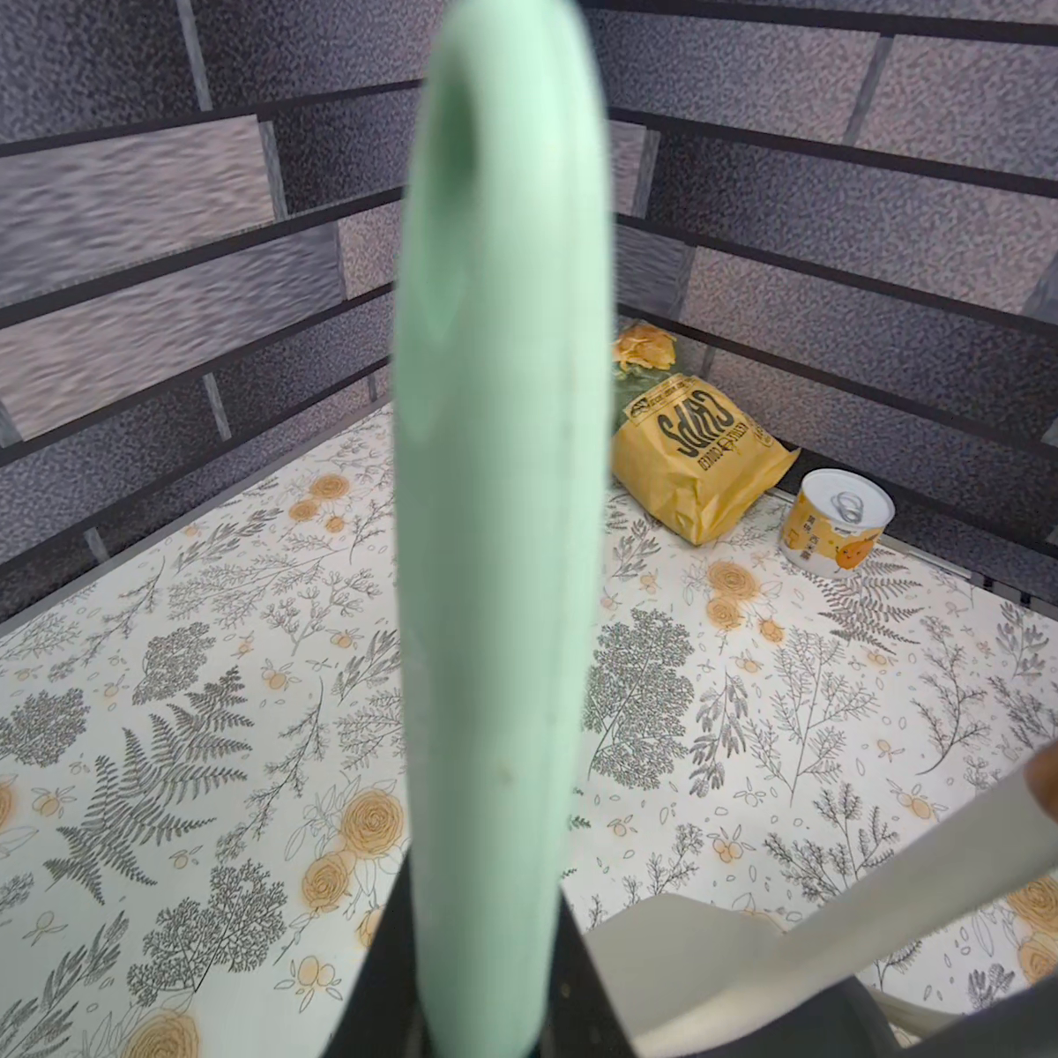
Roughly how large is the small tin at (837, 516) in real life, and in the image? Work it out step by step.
Actual size ≈ 9.2 cm
Opposite edges: (810, 571), (858, 476)
Apparent size = √((858 − 810)² + (571 − 476)²) = 106 px
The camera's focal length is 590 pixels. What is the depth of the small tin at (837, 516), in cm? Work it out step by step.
Distance from the camera = focal length × actual size / apparent size = 590 × 9.2 / 106 = 51.2 cm
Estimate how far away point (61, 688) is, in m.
0.45
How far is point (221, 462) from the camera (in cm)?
63.3
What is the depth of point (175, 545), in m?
0.56
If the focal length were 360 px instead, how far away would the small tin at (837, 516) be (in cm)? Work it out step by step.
Distance from the camera = focal length × actual size / apparent size = 360 × 9.2 / 106 = 31.2 cm
